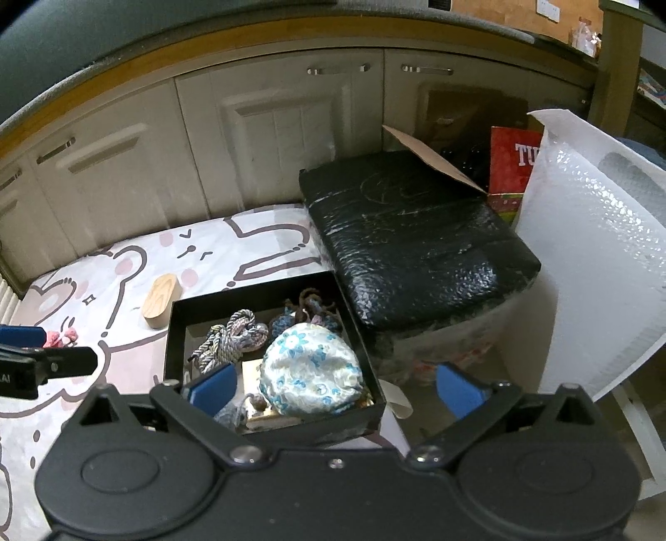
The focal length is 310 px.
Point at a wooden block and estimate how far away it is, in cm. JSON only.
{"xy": [165, 290], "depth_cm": 40.8}
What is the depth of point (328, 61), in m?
0.409
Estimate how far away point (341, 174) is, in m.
0.490
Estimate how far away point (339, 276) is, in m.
0.357
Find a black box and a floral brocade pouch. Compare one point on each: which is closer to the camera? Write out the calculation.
Black box: at (192, 316), depth ≈ 34.7 cm
Floral brocade pouch: at (311, 374), depth ≈ 27.3 cm
Compare the depths: 27.3 < 34.7
Closer: floral brocade pouch
